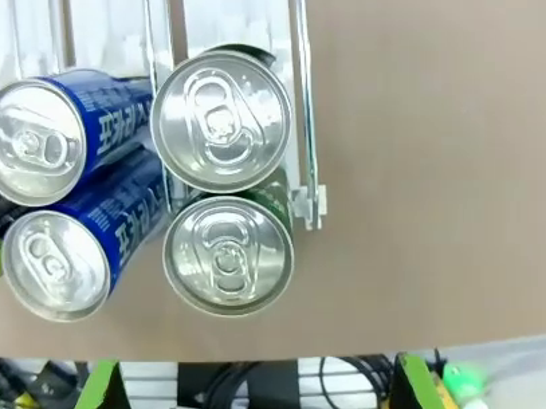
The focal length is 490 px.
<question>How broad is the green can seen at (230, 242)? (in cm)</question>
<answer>about 5.3 cm</answer>
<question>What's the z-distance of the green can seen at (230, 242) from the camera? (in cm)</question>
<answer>about 18.7 cm</answer>
